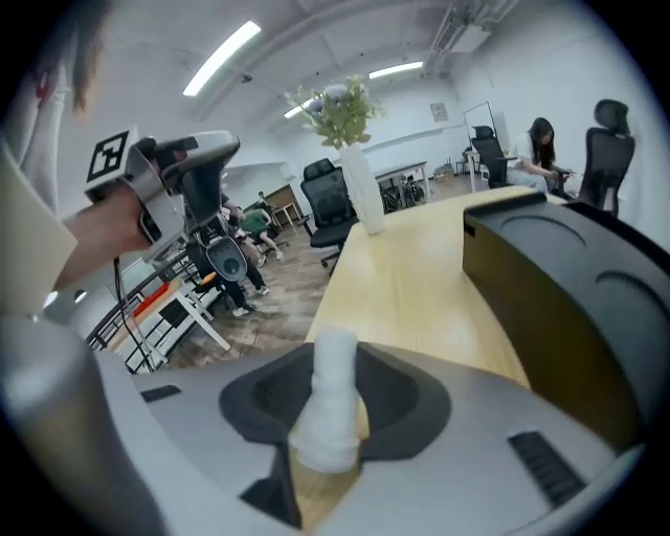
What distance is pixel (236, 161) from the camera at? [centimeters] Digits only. 286.3
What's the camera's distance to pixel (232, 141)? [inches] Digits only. 6.4
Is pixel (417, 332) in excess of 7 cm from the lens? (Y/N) Y
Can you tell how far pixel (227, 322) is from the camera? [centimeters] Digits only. 166.0
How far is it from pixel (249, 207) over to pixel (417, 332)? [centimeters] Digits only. 671.2
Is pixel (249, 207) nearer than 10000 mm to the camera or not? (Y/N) Y
